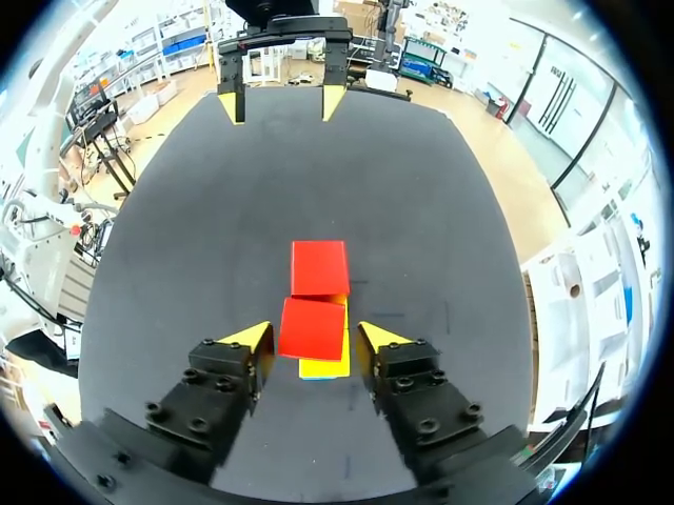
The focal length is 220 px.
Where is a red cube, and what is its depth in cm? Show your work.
Pixel: (312, 325)
Endpoints: (280, 326), (342, 333)
Apparent size = sqrt((342 - 280)**2 + (333 - 326)**2) = 62 px
True size ~ 3.0 cm
Depth = focal length * true size / apparent size = 220 * 3.0 / 62 = 10.6 cm
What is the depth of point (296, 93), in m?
0.445
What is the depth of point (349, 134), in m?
0.367
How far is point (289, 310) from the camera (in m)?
0.106
